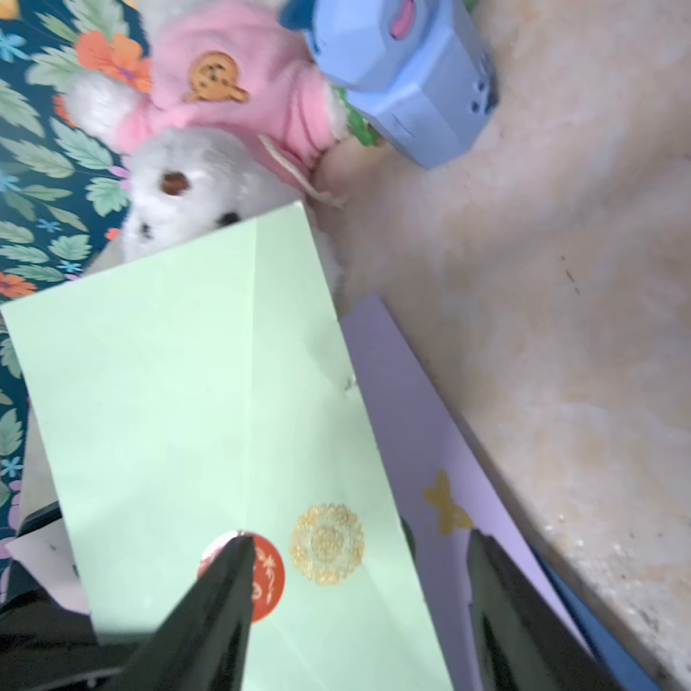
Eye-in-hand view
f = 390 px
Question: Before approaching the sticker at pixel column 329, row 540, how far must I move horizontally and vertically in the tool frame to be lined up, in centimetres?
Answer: 0.7 cm to the left, 2.4 cm down

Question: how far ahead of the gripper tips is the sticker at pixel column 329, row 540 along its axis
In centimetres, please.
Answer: 2.3 cm

